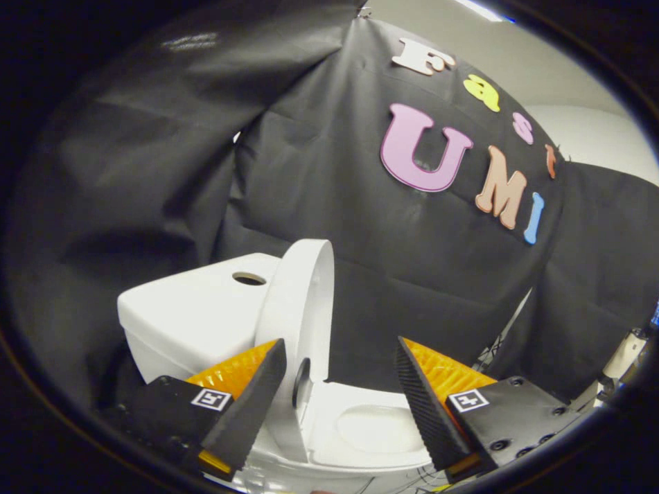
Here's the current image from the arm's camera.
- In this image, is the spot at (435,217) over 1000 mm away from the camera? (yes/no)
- no
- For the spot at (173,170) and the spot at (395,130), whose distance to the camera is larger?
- the spot at (395,130)
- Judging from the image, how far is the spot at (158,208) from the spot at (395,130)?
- about 654 mm
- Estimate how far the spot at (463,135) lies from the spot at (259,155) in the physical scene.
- about 664 mm
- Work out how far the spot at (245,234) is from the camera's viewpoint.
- about 571 mm
